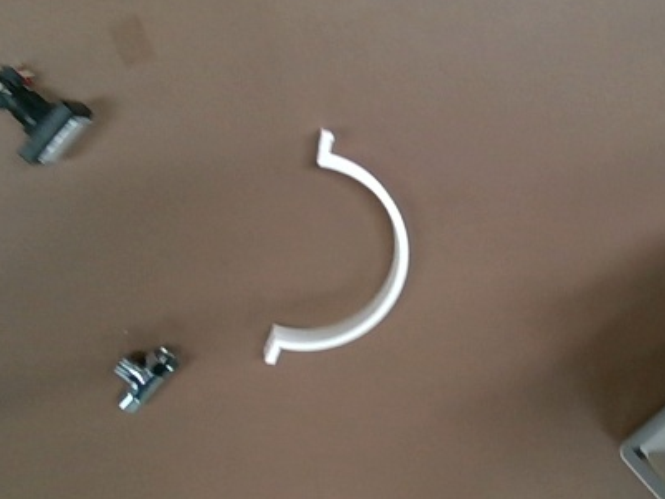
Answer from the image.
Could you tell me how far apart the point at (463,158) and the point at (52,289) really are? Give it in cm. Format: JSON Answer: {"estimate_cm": 34.3}
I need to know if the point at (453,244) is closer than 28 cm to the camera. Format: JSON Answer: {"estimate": false}
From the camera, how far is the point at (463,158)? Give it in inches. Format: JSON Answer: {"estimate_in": 20.4}
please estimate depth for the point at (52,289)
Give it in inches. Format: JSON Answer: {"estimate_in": 20.6}
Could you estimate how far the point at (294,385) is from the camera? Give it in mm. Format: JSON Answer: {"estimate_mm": 563}
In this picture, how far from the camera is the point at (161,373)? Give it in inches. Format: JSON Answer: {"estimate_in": 21.0}
